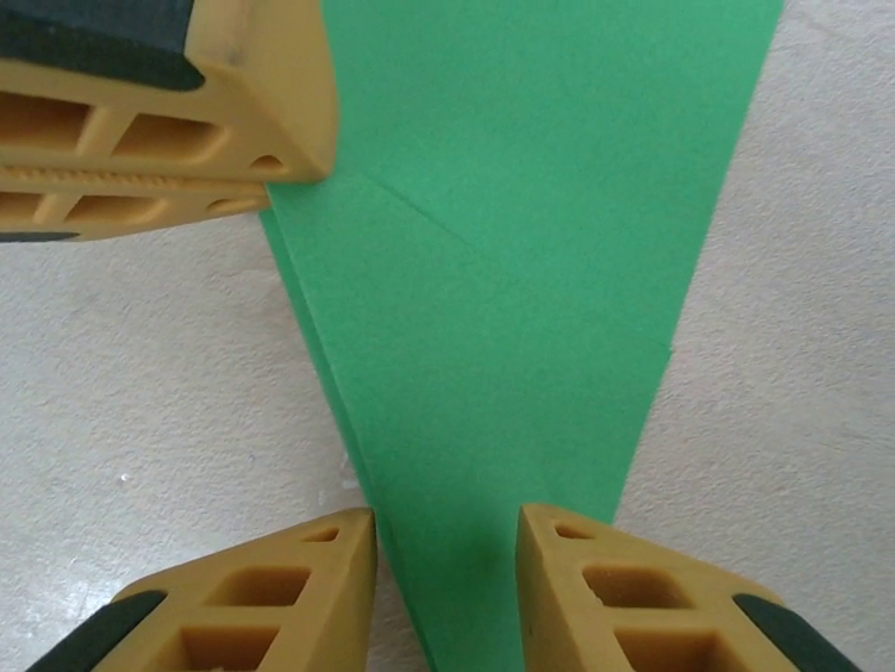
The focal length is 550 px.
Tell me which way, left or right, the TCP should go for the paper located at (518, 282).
right

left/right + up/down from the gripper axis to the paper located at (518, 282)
1.4 centimetres right and 3.0 centimetres up

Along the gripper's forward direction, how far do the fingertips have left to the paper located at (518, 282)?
about 3.9 centimetres

